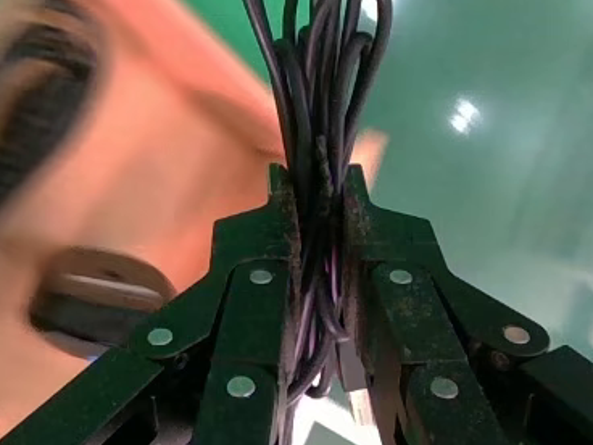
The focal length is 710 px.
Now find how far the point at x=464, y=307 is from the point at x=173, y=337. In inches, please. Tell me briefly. My estimate is 1.7 inches.
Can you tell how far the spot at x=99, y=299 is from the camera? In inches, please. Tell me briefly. Around 12.5 inches.
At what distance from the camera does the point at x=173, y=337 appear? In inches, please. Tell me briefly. About 3.9 inches from the camera.
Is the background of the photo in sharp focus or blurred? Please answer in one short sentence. The background is blurred.
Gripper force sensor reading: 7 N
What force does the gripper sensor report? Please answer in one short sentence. The gripper sensor reports a force of 7 N.
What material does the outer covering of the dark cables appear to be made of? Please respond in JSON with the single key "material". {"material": "plastic or rubber"}
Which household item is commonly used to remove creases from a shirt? A clothes iron
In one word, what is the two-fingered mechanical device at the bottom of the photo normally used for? Gripping
